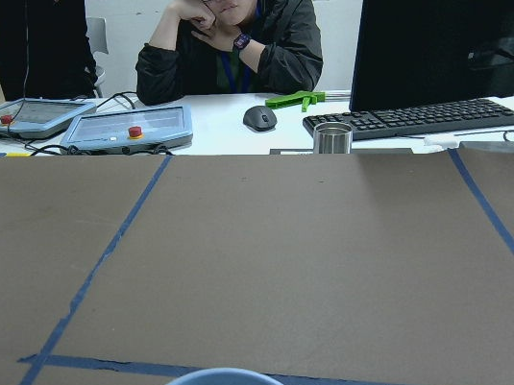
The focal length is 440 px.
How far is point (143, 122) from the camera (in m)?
1.051
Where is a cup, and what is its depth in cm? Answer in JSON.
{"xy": [331, 135], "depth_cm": 66.1}
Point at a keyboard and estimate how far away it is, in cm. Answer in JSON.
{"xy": [478, 113], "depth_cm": 96.1}
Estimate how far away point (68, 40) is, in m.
1.647
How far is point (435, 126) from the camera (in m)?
0.935
